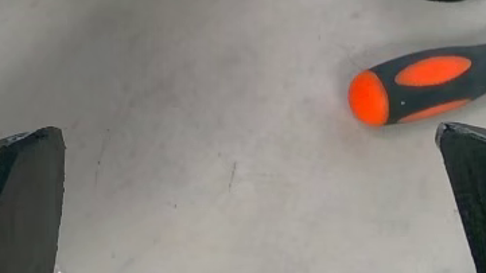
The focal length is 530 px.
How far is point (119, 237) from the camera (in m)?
0.20
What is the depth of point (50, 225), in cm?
9.0
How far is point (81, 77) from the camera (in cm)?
22.3
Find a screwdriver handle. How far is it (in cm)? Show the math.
Location: (422, 85)
Edges: (446, 47), (463, 104)
Size in the image = √((463 - 446)² + (104 - 47)²) = 59 px
Physical size ≈ 2.4 cm
Depth = focal length · physical size / size in the image = 530 · 2.4 / 59 = 21.6 cm
